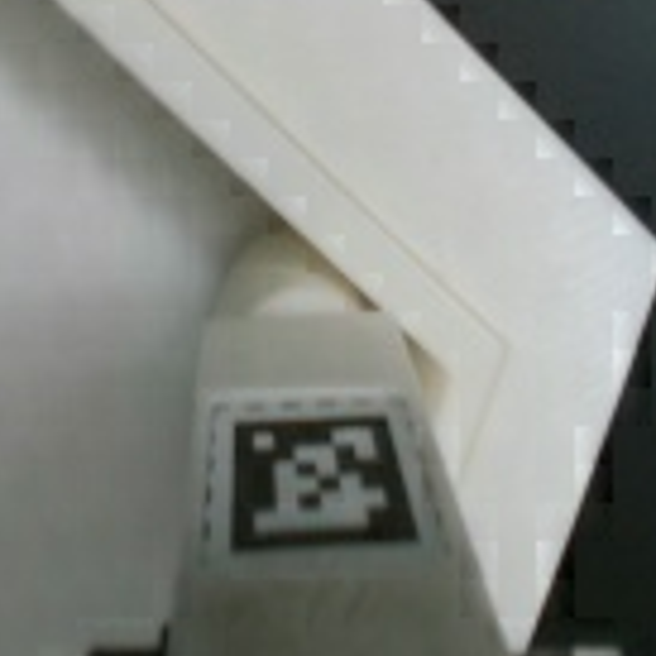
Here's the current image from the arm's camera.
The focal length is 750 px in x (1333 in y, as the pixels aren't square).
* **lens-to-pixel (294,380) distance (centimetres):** 9.8
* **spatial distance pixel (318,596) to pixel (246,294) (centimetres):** 6.5
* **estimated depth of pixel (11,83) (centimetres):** 13.5
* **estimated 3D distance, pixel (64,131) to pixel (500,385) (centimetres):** 8.3
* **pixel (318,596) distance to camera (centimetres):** 7.1
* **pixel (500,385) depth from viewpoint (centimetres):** 13.0
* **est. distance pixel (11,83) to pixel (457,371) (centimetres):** 8.5
